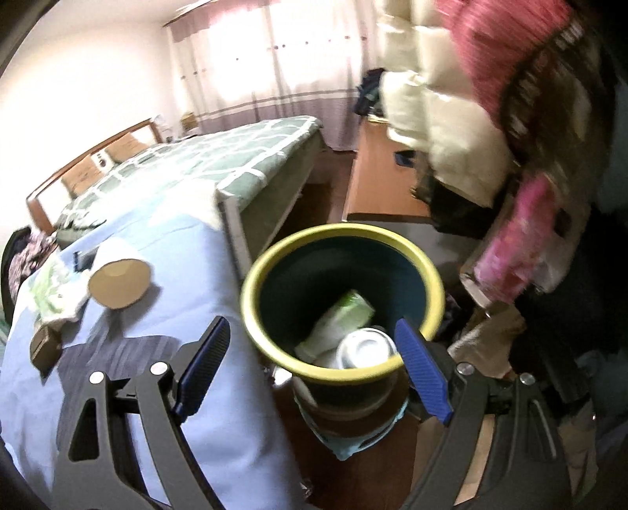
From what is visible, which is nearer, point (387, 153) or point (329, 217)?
point (387, 153)

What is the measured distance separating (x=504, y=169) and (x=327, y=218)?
1.68 metres

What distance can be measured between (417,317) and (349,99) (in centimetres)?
280.0

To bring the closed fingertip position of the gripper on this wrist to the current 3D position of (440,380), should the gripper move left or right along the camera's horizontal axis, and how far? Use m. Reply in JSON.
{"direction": "right", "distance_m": 0.042}

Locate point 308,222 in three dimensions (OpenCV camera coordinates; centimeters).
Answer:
(-1.9, -26.3, 183.9)

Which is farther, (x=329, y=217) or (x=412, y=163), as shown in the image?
(x=329, y=217)

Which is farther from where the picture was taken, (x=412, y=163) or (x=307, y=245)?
(x=412, y=163)

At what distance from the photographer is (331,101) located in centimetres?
240.5

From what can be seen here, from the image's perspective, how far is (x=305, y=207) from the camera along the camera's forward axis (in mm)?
2010

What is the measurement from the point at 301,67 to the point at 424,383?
3.14 m

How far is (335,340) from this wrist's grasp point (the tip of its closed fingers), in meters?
0.28

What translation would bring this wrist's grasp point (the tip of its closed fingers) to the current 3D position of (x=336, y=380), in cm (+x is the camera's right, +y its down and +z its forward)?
(2.1, 7.3, 6.2)

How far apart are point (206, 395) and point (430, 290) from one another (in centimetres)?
25.5

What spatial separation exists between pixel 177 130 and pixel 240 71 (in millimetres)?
1288

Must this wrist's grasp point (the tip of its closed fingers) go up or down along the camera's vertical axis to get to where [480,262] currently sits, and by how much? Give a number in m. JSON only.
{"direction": "up", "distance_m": 0.029}

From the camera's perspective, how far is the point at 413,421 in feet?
2.04

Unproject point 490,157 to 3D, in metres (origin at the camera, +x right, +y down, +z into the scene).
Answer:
(0.193, -0.106, 0.190)

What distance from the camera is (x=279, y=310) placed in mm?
358

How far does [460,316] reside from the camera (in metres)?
0.56

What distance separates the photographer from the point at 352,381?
0.626ft

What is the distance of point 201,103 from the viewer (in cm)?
266.0

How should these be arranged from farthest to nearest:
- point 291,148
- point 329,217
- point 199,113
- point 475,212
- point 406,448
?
1. point 199,113
2. point 329,217
3. point 291,148
4. point 406,448
5. point 475,212

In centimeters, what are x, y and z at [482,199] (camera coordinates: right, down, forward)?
(21.2, -7.0, 23.8)

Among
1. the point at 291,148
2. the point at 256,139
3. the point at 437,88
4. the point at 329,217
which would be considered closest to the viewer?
the point at 437,88

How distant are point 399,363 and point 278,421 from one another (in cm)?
11.7

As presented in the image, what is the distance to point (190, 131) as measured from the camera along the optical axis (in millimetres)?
2912

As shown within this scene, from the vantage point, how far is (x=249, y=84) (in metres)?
2.43
